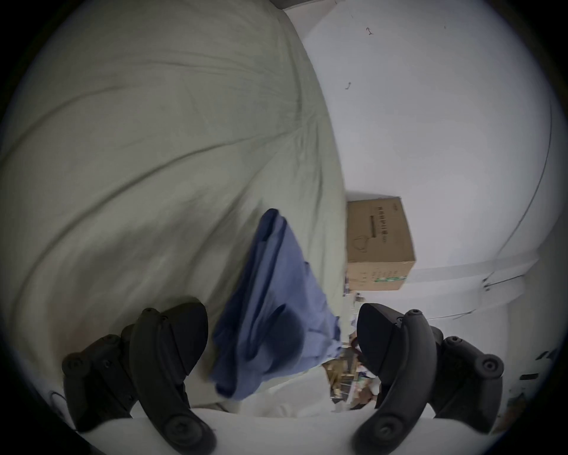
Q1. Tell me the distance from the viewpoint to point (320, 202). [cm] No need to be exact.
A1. 39 centimeters

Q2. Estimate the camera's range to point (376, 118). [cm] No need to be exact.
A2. 81 centimeters

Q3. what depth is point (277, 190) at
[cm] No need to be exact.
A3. 20 centimeters

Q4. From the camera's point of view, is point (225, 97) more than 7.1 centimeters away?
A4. yes

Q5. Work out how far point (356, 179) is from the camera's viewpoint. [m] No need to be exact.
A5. 1.22 meters

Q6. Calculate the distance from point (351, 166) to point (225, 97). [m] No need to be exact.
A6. 1.22 meters

